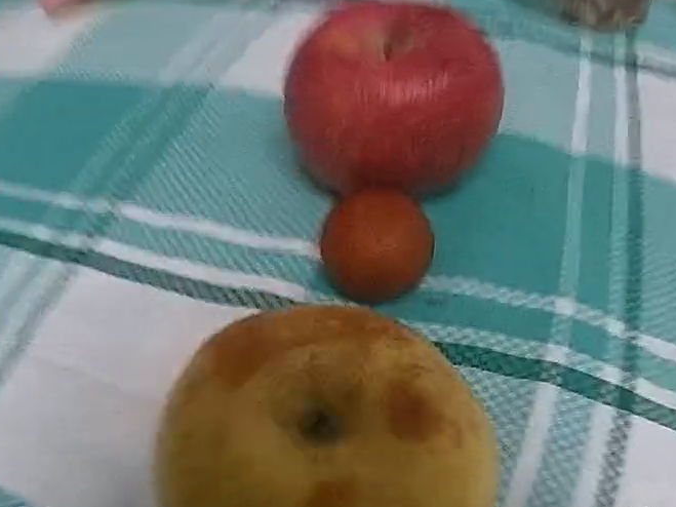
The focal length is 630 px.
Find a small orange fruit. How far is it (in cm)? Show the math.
Location: (378, 245)
Edge pixels: (318, 246), (433, 246)
Span in the image = 433 - 318 = 115 px
Actual span ≈ 3.1 cm
Distance from the camera = focal length * actual span / span in the image = 630 * 3.1 / 115 = 17.0 cm
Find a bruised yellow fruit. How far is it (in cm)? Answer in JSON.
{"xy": [325, 465], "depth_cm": 10.0}
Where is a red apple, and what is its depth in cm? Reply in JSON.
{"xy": [395, 95], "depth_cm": 16.2}
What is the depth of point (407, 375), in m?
0.11
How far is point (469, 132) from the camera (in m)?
0.17
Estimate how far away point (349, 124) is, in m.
0.17
